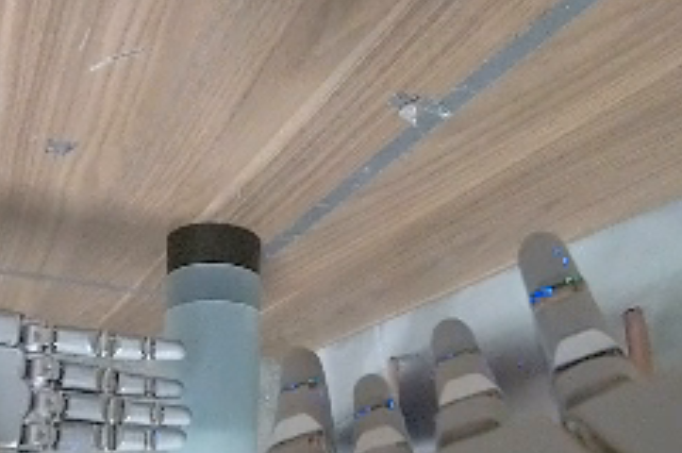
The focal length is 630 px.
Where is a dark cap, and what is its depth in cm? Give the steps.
Position in the image: (210, 250)
Endpoints: (168, 247), (261, 247)
Apparent span = 261 − 168 = 93 px
Physical span ≈ 8.5 cm
Distance from the camera = focal length × physical span / apparent span = 630 × 8.5 / 93 = 57.6 cm
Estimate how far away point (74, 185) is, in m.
0.49
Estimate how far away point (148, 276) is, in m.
0.68
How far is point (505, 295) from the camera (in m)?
0.71
